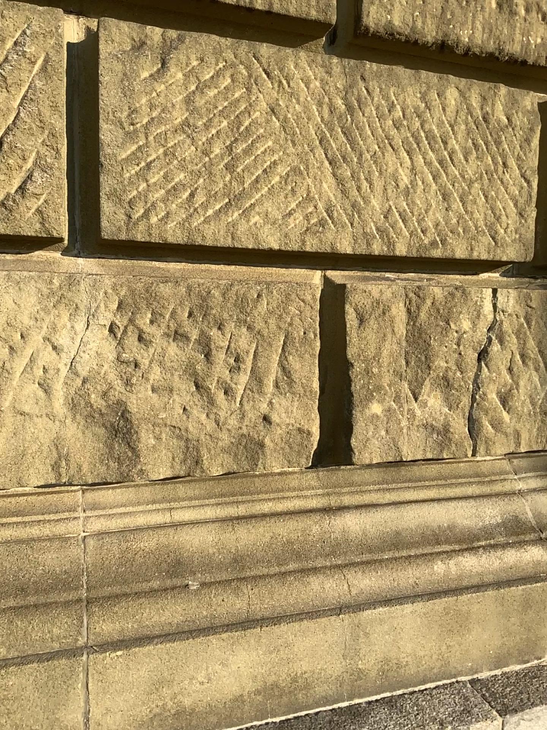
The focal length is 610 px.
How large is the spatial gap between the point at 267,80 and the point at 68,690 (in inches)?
51.9

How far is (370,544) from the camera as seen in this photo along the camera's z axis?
4.80 feet

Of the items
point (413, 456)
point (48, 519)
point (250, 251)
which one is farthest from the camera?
point (413, 456)

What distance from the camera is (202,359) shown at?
4.36 ft

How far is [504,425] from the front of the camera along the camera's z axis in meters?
1.60

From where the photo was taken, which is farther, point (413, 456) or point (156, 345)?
point (413, 456)

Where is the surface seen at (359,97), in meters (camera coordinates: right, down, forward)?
(0.20, -0.60, 1.40)

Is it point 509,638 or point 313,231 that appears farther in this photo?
point 509,638

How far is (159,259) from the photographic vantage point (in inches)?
52.9

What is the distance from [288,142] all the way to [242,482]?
2.62 feet

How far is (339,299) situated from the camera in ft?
4.76

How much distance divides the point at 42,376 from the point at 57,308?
14 cm

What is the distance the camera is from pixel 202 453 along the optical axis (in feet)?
4.39

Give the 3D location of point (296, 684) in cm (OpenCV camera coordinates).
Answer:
(5, 73, 134)

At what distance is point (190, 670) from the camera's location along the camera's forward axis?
1.26 metres

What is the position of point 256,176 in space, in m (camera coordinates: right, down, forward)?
(-0.04, -0.40, 1.33)

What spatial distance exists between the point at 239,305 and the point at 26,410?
1.63 feet

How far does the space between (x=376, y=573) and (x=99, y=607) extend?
0.62 meters

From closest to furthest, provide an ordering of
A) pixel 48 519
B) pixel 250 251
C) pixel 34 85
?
pixel 34 85, pixel 48 519, pixel 250 251

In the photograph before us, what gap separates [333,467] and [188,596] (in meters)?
0.49

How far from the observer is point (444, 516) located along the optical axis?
1.57 metres

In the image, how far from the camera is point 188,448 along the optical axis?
4.36ft
